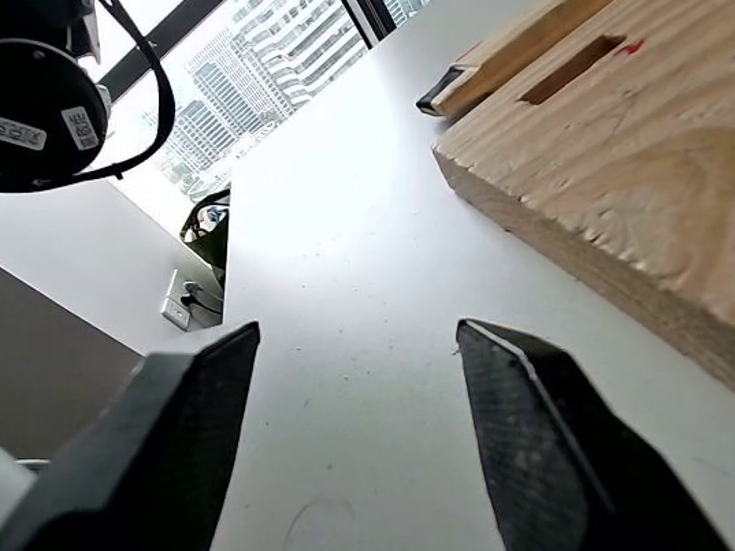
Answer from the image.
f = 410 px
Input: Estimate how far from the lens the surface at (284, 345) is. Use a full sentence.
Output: From the look of it, the surface at (284, 345) is 0.190 m from the camera.
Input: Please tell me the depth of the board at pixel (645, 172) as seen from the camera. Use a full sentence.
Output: The camera is separated from the board at pixel (645, 172) by 0.105 m.
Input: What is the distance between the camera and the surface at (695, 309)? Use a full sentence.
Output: The surface at (695, 309) lies at roughly 0.077 m from the camera.
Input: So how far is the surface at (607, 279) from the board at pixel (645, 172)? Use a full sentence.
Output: Measured in 3D, the distance from the surface at (607, 279) to the board at pixel (645, 172) is 0.027 m.
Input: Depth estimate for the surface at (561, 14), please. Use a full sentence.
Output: The estimated depth of the surface at (561, 14) from the camera is 0.213 m.
